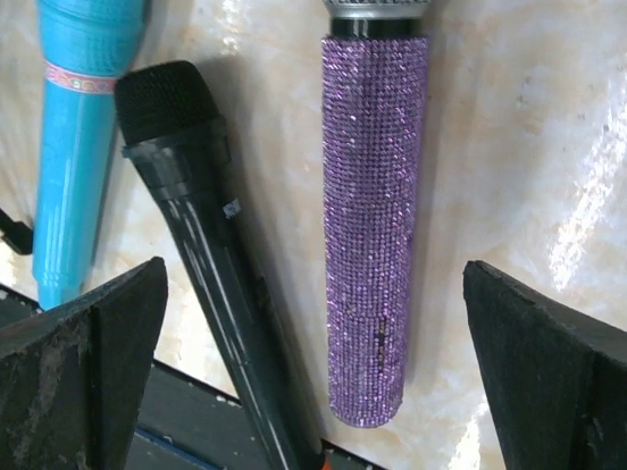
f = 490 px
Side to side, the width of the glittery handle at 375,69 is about 0.04 m.
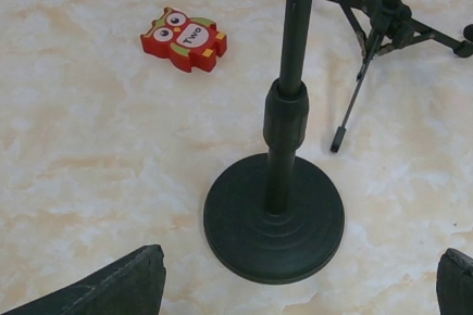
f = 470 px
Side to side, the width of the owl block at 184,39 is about 0.07 m.
